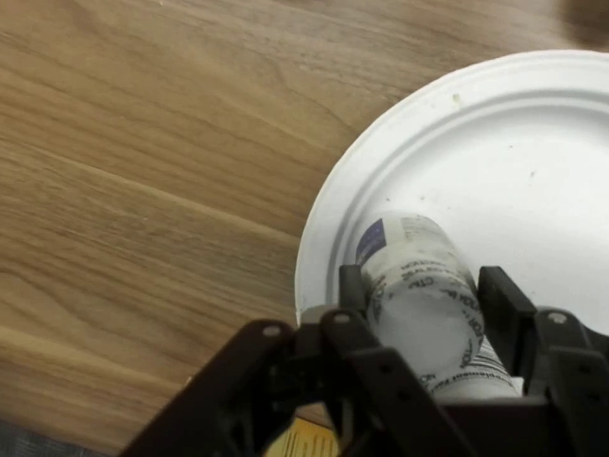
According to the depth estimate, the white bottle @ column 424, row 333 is 14.8 cm from the camera.
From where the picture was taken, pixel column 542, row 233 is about 21.7 cm away.
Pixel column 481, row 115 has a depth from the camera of 20.1 cm.
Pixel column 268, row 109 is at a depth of 21.9 cm.
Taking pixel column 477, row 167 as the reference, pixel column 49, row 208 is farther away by 3.6 cm.
